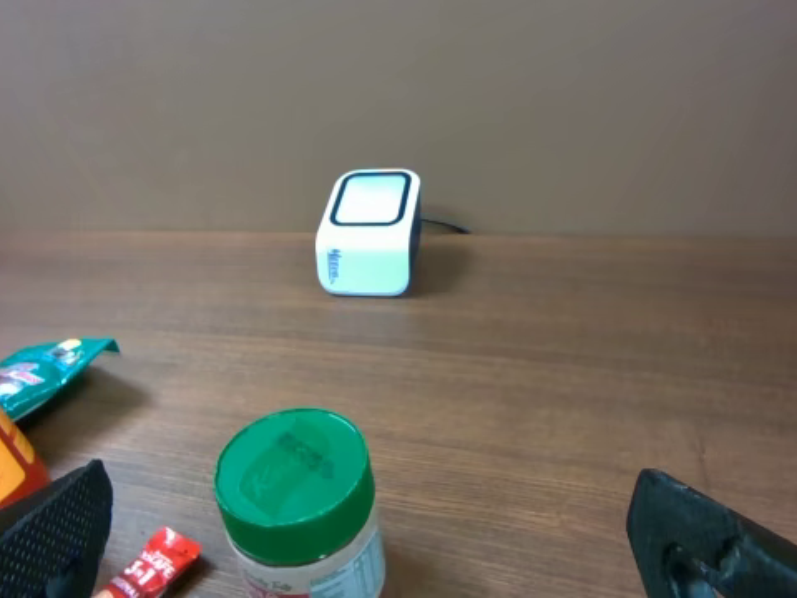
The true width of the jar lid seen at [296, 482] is 6 cm.
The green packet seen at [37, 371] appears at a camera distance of 38 cm.
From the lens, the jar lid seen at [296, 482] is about 21 cm away.
